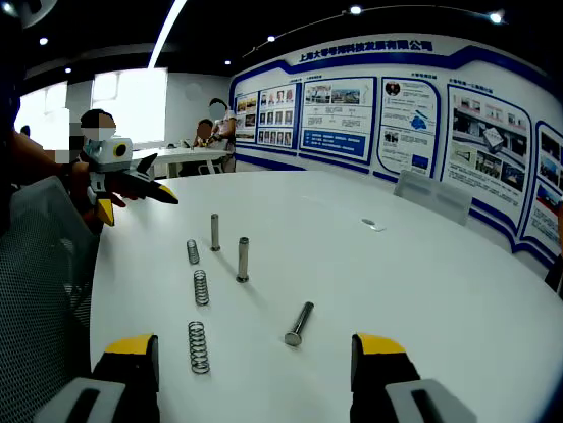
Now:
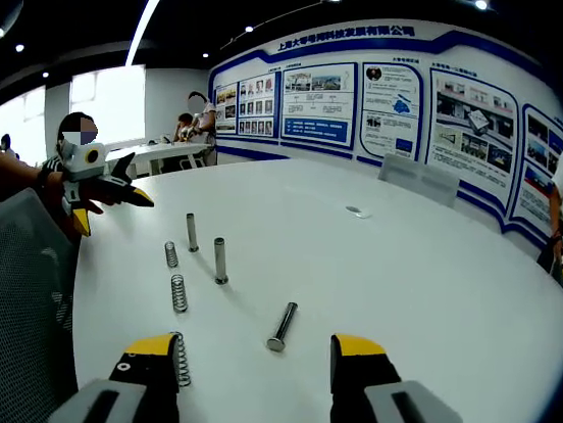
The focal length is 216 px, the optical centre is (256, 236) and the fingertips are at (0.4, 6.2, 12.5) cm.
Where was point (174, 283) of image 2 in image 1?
[197, 278]
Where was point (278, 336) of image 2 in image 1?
[296, 331]
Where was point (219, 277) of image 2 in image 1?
[240, 275]
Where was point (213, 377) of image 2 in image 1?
[231, 368]
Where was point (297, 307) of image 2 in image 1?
[313, 307]
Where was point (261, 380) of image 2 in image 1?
[277, 372]
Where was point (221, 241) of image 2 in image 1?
[246, 240]
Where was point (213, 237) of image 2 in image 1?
[238, 236]
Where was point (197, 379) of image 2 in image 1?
[214, 369]
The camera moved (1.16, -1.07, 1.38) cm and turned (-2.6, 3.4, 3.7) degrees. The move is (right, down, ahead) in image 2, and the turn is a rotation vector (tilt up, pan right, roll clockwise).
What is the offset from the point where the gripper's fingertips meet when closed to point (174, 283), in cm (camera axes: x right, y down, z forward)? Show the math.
Match in image 1: (197, 278)
Lens distortion: too large to triangulate
Depth ≈ 24.2 cm
Right of the camera ≈ -9.7 cm
Down from the camera ≈ 5.6 cm
From the fingertips = (right, down, depth) − fingertips = (-9.7, 5.6, 24.2) − (0.4, 6.2, 12.5) = (-10.1, -0.6, 11.7) cm
Would closing now pinch that exact spot? no
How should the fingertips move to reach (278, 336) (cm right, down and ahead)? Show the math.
Match in image 1: (296, 331)
Lens distortion: small
With the camera's turn undone = (296, 331) rotated by (2.6, -3.4, -3.7) degrees = (288, 316)
Disparity in y = 316 − 336 = -20 px
Pixels from centre = 316 − 236 = 80 px
Depth = (focal length × move down − pixels from centre × move ahead) / disparity = (216 × (-1.07) − 80 × 1.38) / (-20) = (-231.12 − 110.4) / (-20) = -341.52 / (-20) = 17.1 cm
Right of the camera ≈ 2.0 cm
Down from the camera ≈ 8.6 cm
From the fingertips = (right, down, depth) − fingertips = (2.0, 8.6, 17.1) − (0.4, 6.2, 12.5) = (1.6, 2.4, 4.6) cm
Would closing now pinch that exact spot? no
